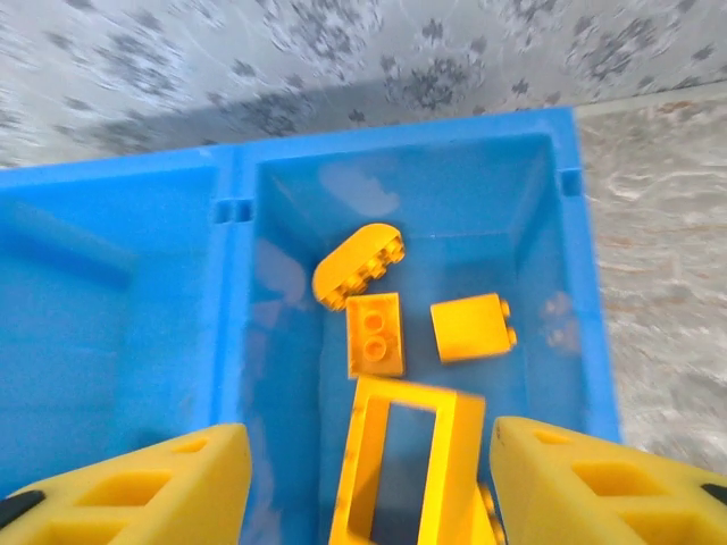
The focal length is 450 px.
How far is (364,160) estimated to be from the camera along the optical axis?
8.20 inches

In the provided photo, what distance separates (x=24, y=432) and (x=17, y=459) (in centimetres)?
1.4

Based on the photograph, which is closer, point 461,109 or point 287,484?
point 287,484

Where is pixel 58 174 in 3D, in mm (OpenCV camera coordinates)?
(-161, -52, 231)

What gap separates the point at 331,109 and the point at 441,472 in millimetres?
243

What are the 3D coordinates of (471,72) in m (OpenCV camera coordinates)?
(0.070, -0.132, 0.289)

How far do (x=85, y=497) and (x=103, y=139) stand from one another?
1.078 ft

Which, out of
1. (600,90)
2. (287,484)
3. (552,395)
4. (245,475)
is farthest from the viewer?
(600,90)

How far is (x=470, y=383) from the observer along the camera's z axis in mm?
268

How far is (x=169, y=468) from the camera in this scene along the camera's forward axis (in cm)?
7.1

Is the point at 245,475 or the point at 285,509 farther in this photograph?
the point at 285,509

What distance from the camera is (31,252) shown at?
0.256 metres

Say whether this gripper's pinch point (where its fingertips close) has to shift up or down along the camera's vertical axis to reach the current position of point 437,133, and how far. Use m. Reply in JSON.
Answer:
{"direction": "up", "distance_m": 0.097}

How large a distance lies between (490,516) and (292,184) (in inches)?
7.69

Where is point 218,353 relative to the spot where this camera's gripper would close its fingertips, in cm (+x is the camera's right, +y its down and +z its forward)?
(-6.3, -0.1, 9.4)

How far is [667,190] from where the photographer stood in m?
0.282

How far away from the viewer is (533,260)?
22.8 cm

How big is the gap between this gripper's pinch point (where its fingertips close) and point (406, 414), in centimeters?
18.4

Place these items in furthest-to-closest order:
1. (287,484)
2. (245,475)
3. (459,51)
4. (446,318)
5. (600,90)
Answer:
(600,90)
(459,51)
(446,318)
(287,484)
(245,475)

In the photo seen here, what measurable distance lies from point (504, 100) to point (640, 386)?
20.9cm

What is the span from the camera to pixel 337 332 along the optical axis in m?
0.290

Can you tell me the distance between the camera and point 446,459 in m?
0.204

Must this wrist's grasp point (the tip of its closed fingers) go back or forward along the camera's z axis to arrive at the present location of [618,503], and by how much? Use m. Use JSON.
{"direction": "back", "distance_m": 0.035}

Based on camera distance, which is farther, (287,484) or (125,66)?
(125,66)

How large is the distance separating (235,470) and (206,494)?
0.015m

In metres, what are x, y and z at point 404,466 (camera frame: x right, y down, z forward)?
(0.023, 0.114, 0.260)

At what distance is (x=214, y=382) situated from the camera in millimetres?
184
